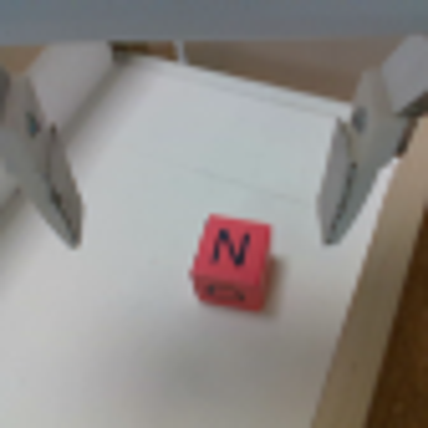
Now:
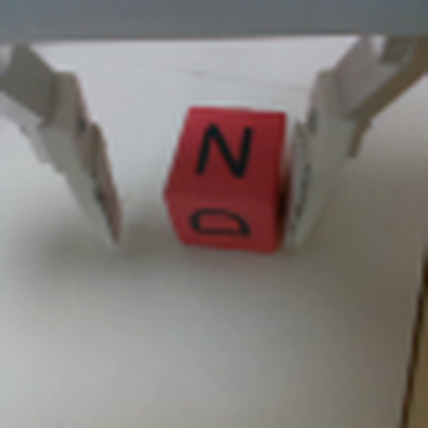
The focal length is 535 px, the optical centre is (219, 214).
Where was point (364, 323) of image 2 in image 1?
[298, 368]
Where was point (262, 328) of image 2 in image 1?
[234, 363]
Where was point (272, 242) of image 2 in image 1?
[247, 307]
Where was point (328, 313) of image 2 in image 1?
[277, 358]
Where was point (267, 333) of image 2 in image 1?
[236, 367]
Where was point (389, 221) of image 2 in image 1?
[326, 302]
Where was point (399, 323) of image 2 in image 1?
[320, 371]
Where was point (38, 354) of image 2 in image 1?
[90, 362]
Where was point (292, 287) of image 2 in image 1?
[257, 339]
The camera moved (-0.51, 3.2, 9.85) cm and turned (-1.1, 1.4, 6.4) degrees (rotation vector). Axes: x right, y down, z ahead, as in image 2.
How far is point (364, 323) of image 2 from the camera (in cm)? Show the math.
In image 1: (298, 368)
Lens distortion: small
Without the rotation = (298, 368) rotated by (1.1, -1.4, -6.4) degrees = (300, 347)
Parallax in x = 300 - 364 = -64 px
Pixels from centre = 300 - 219 = 81 px
Depth = (focal length * move right - pixels from centre * move ahead) / parallax = (535 * (-0.51) - 81 * 9.85) / (-64) = (-272.85 - 797.85) / (-64) = -1070.7 / (-64) = 16.7 cm
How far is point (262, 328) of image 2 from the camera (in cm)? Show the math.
In image 1: (234, 363)
Lens distortion: small
Without the rotation = (234, 363) rotated by (1.1, -1.4, -6.4) degrees = (237, 350)
Parallax in x = 237 - 262 = -25 px
Pixels from centre = 237 - 219 = 18 px
Depth = (focal length * move right - pixels from centre * move ahead) / parallax = (535 * (-0.51) - 18 * 9.85) / (-25) = (-272.85 - 177.3) / (-25) = -450.15 / (-25) = 18.0 cm
